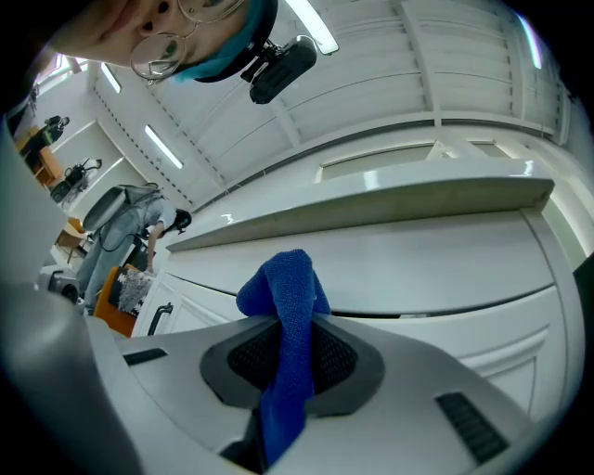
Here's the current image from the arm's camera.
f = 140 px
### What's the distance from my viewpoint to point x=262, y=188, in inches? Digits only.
74.6

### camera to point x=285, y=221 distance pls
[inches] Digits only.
7.0

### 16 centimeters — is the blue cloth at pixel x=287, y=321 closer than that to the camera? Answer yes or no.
yes

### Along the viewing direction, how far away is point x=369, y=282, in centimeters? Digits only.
11.1

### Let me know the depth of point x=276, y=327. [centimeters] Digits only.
8.5

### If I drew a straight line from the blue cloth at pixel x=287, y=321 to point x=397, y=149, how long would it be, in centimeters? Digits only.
211.8

